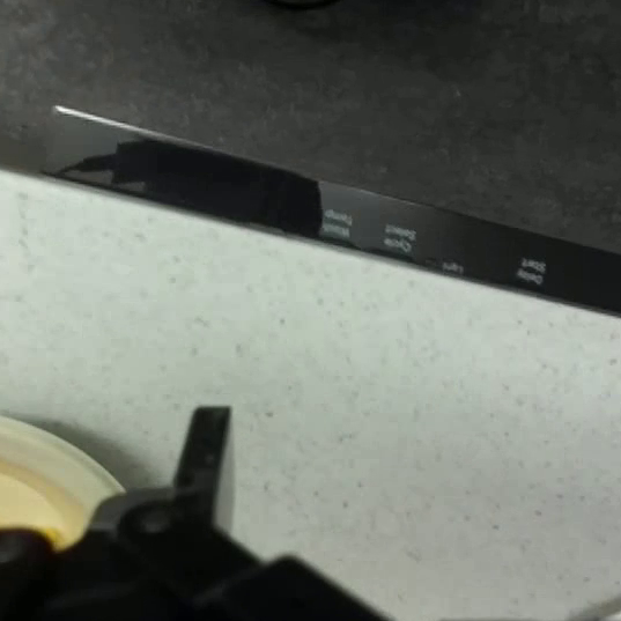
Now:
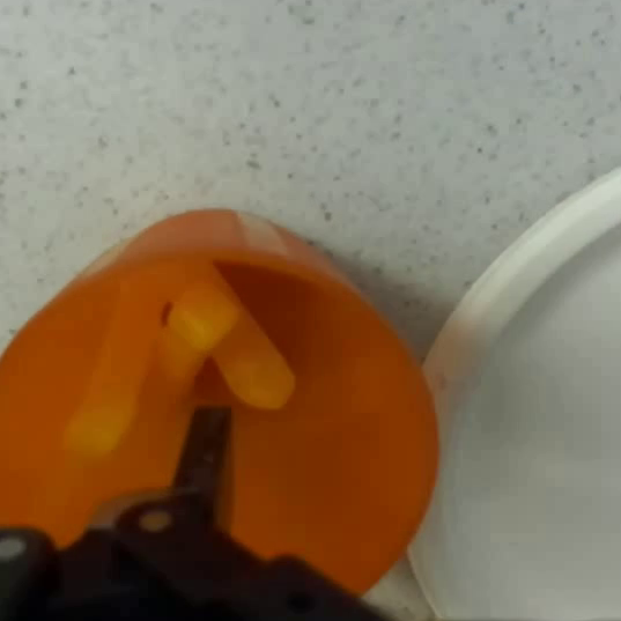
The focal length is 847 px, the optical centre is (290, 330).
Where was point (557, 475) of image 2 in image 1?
out of view
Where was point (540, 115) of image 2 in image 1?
[545, 590]
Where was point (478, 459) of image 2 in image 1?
out of view
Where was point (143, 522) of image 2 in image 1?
on the gripper
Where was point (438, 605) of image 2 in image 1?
out of view
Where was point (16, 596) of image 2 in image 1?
on the gripper
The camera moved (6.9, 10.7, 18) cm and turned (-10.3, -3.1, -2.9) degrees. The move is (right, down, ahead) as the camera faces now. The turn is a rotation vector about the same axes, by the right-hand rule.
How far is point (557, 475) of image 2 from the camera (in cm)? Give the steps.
Same point in image 1: out of view, so can't triangulate
Depth by eye ≈ 25.3 cm
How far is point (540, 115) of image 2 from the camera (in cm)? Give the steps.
Same point in image 1: (545, 590)
Lens distortion: small
Without the rotation = (545, 590) rotated by (10.3, 3.1, 2.9) degrees = (575, 447)
Shift in y = 447 - 115 = 332 px
Pixels from centre = 447 - 330 = 117 px
Depth = (focal length * move down - pixels from centre * move ahead) / shift = (847 * 10.7 - 117 * 18) / 332 = (9062.9 - 2106) / 332 = 6956.9 / 332 = 21.0 cm
